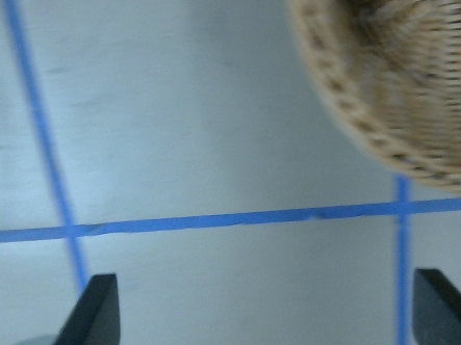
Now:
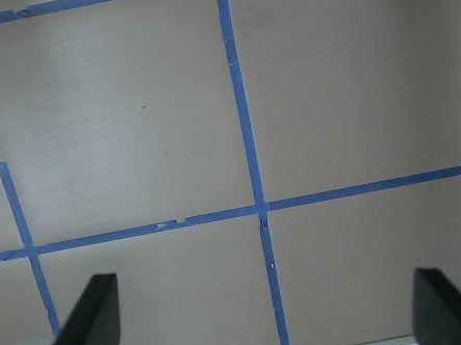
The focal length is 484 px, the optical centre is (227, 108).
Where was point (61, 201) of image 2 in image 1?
out of view
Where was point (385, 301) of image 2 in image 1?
out of view
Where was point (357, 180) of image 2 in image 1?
out of view
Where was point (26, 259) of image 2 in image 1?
out of view
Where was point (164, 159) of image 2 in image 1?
out of view
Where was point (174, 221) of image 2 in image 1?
out of view
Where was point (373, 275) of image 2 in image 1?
out of view
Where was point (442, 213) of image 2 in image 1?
out of view
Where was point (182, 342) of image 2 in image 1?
out of view
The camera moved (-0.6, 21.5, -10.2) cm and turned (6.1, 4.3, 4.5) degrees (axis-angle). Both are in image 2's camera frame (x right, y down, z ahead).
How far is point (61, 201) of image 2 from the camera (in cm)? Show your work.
Match in image 1: out of view, so can't triangulate
Depth by eye ≈ 49.3 cm
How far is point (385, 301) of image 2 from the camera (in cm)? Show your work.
Match in image 1: out of view, so can't triangulate
Depth by eye ≈ 53.4 cm
